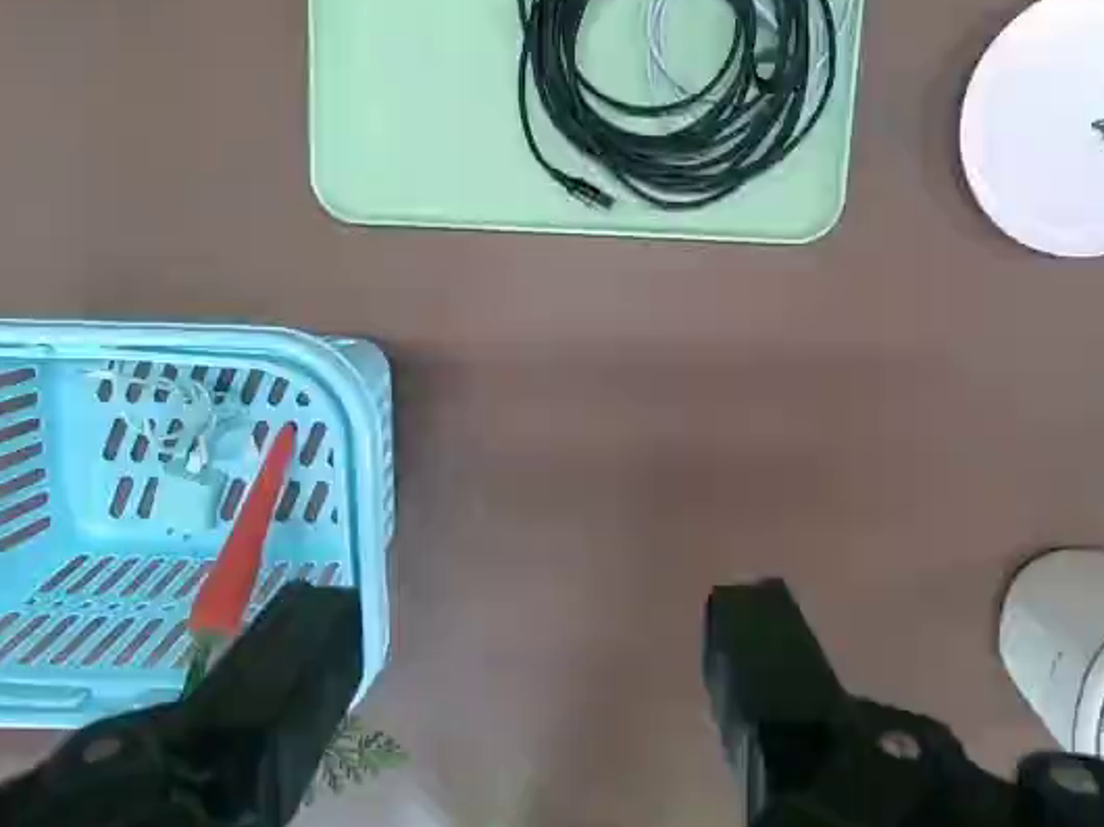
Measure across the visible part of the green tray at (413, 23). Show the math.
True span ≈ 37.9 cm
Edges: (310, 32), (858, 41)
Span in the image = √((858 − 310)² + (41 − 32)²) = 548 px
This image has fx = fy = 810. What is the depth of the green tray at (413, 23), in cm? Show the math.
Depth = focal length × true span / span in the image = 810 × 37.9 / 548 = 56.0 cm
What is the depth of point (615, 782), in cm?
66.2
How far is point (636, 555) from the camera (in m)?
0.625
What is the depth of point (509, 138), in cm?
57.1
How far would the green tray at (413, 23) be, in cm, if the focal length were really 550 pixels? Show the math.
Depth = focal length × true span / span in the image = 550 × 37.9 / 548 = 38.0 cm
